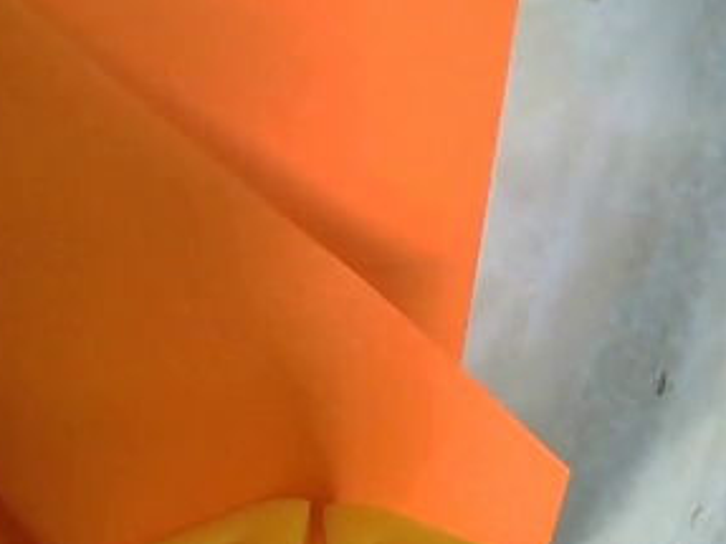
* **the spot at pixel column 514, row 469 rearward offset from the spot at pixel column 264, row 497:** 3.5 cm.
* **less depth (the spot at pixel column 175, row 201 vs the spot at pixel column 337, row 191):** The spot at pixel column 175, row 201.
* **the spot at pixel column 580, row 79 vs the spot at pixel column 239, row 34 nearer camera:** The spot at pixel column 239, row 34.
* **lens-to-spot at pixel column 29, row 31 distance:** 6.2 cm.
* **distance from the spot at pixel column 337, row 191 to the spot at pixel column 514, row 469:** 5.1 cm.
